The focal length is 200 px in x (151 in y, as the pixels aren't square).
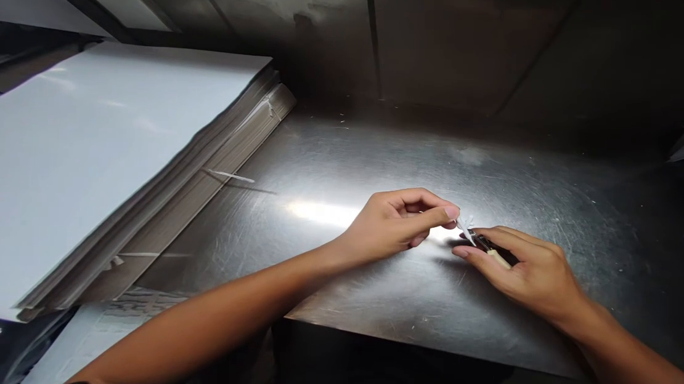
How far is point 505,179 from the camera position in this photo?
11.06 inches

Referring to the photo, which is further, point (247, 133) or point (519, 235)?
point (247, 133)

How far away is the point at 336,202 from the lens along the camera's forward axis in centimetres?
33.0

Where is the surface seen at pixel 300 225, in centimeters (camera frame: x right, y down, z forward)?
(-5.8, 6.7, 32.7)

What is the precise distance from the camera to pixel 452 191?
11.39 inches

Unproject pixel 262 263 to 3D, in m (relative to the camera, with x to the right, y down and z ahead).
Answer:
(-0.103, 0.131, 0.313)

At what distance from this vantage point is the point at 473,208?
26.8 centimetres

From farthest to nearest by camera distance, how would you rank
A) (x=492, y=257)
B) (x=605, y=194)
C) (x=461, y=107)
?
(x=461, y=107) > (x=605, y=194) > (x=492, y=257)

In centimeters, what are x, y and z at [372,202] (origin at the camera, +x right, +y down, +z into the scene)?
(3.2, 1.5, 20.5)

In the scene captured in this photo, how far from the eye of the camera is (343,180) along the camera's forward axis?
0.347 metres

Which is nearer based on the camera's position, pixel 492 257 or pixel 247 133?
pixel 492 257

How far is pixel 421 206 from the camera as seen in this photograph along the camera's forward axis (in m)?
0.216

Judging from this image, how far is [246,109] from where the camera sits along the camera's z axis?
0.377 metres

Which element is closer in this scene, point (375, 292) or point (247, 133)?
point (375, 292)

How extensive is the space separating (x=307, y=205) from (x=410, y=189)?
191 millimetres

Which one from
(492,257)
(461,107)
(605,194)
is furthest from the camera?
(461,107)

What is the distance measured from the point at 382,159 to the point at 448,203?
0.199m

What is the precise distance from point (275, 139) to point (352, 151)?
0.515 ft

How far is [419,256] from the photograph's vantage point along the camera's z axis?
25.8 cm

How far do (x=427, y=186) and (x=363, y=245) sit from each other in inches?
7.36

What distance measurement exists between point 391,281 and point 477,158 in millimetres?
307

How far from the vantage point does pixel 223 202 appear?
0.382 metres

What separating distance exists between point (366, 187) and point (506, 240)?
0.219 metres
